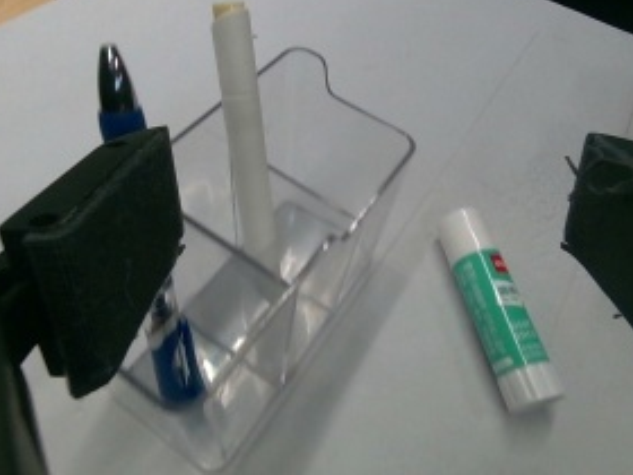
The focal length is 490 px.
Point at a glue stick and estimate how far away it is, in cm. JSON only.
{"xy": [530, 383], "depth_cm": 20.4}
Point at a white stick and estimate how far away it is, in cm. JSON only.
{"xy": [233, 23], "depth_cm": 15.0}
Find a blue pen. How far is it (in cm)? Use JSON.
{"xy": [120, 114], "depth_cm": 12.6}
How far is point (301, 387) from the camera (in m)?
0.213
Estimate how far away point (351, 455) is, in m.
0.200
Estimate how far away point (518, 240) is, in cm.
27.7
